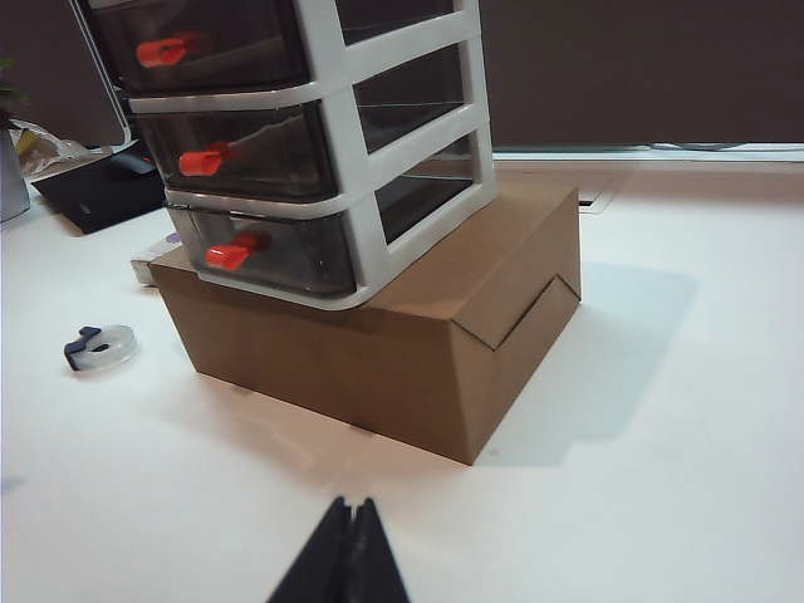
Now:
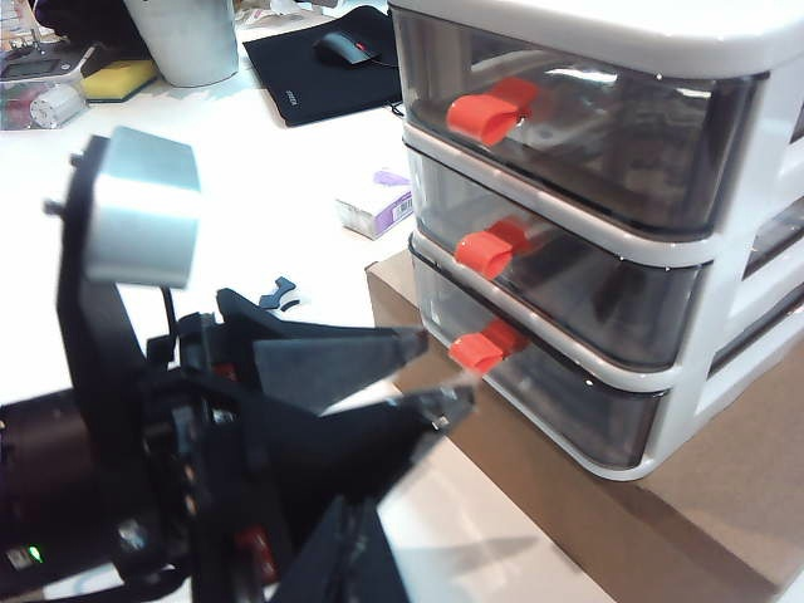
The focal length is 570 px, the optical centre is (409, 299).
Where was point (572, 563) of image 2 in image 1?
[367, 432]
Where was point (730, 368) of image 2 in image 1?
[413, 228]
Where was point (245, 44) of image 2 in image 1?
[35, 184]
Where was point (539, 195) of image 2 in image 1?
[216, 97]
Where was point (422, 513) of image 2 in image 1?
[238, 445]
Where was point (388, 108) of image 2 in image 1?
hidden
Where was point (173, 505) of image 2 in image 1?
out of view
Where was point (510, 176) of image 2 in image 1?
[198, 95]
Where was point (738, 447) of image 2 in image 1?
[428, 270]
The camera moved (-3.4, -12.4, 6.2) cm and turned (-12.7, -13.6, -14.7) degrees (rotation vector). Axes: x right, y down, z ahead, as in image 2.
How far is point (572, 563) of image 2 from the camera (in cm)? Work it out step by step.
In image 1: (367, 432)
Lens distortion: small
Corrected for the turn = (367, 432) rotated by (12.7, 13.6, 14.7) degrees = (486, 307)
Disparity in y = 307 - 563 = -256 px
Pixels from centre = 307 - 299 = 8 px
Depth = (focal length * move down - pixels from centre * move ahead) / disparity = (570 * (-12.4) - 8 * 6.2) / (-256) = (-7068 - 49.6) / (-256) = -7117.6 / (-256) = 27.8 cm
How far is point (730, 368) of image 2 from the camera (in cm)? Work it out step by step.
In image 1: (413, 228)
Lens distortion: small
Corrected for the turn = (413, 228) rotated by (12.7, 13.6, 14.7) degrees = (591, 112)
Disparity in y = 112 - 368 = -256 px
Pixels from centre = 112 - 299 = -187 px
Depth = (focal length * move down - pixels from centre * move ahead) / disparity = (570 * (-12.4) - (-187) * 6.2) / (-256) = (-7068 - (-1159.4)) / (-256) = -5908.6 / (-256) = 23.1 cm
